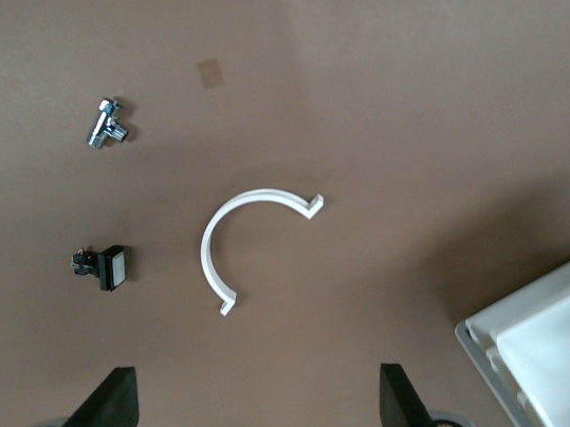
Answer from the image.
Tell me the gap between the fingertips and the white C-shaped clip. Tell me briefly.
0.340 metres, roughly.

